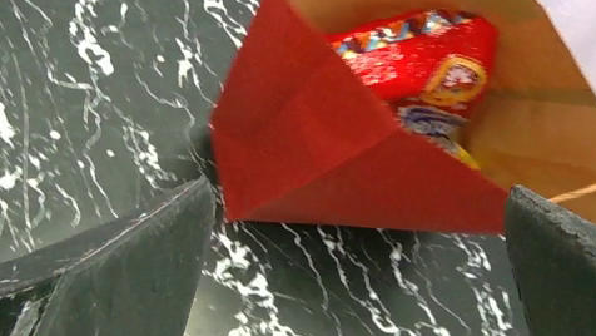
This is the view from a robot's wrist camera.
Side offset from my fingertips to the large red packet located at (424, 56)? In mm, please.
Answer:
Right: 49mm.
If I wanted my jaws lined up with the bag located at (333, 153), how far would I slide sideways? In mm, please.
Answer:
Left: 17mm.
Say the depth of the bag located at (333, 153). In mm, please.
Answer:
321mm.
